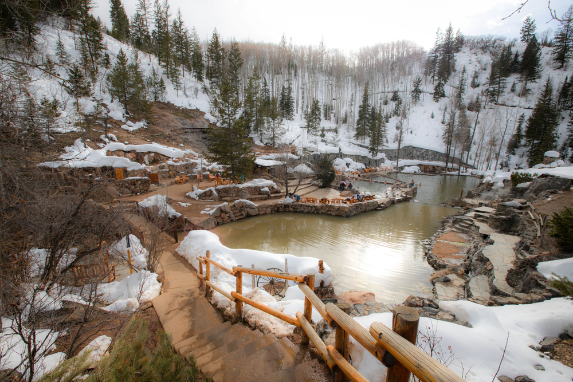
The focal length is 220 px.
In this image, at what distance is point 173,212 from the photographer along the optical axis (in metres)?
11.0

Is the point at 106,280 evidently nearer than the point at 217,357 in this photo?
No

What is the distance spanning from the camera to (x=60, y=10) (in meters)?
2.57

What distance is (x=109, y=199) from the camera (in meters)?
11.8

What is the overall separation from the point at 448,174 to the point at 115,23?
2395 inches

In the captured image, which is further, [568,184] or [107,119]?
[107,119]

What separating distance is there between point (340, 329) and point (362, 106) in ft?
150

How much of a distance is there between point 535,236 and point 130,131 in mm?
28865

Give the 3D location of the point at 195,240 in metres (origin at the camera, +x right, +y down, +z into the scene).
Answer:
(-3.12, 1.71, 7.71)

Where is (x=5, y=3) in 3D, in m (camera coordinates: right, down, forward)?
(-2.73, -1.83, 2.18)

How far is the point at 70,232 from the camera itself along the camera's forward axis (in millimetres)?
4359

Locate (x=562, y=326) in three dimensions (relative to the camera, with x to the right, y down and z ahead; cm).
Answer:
(377, 185, 307)

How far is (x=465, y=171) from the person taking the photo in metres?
32.6

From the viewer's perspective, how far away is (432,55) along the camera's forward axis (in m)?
55.1

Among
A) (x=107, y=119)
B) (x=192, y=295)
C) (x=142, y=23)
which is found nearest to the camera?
(x=192, y=295)

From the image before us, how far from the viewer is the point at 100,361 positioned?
1.35 m

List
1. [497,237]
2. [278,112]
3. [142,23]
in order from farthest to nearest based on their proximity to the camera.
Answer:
1. [142,23]
2. [278,112]
3. [497,237]

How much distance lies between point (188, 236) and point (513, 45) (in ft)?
260

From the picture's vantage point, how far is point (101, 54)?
2886cm

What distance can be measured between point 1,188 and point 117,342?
274 cm

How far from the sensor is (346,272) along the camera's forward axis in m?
7.79

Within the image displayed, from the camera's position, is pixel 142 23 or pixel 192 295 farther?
pixel 142 23

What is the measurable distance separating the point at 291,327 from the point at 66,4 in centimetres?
470
